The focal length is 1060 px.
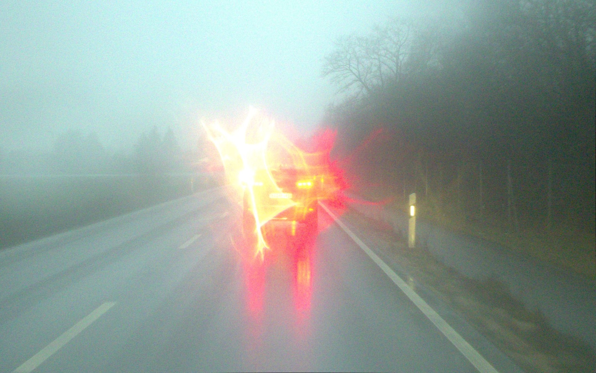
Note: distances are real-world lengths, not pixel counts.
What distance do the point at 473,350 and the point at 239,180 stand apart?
15039 mm

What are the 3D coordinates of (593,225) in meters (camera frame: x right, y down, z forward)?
(7.89, 1.12, 28.22)

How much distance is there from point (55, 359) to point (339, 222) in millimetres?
15666

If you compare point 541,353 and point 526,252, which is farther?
point 526,252

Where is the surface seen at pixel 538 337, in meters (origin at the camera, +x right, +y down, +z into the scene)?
(2.27, 1.43, 9.97)

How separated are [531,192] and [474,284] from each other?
18429 millimetres

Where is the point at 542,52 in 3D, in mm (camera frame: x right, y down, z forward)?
(6639, -3470, 28609)

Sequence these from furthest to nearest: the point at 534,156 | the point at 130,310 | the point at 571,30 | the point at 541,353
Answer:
the point at 534,156
the point at 571,30
the point at 130,310
the point at 541,353

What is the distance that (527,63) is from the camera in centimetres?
2866

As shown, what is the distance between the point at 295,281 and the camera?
23820 mm

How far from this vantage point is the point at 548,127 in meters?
29.2

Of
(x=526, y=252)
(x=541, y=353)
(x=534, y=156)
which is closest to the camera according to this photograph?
(x=541, y=353)

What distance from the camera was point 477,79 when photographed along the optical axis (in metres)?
31.3

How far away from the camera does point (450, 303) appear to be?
12692 mm

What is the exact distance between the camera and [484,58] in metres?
31.2

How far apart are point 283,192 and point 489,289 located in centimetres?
1048

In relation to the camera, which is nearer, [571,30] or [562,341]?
[562,341]

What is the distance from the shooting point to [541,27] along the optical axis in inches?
1114

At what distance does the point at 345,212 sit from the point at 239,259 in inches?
102

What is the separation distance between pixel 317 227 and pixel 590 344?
46.0 feet

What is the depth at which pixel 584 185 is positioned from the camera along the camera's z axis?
27606mm

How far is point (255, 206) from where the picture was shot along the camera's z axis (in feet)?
78.1
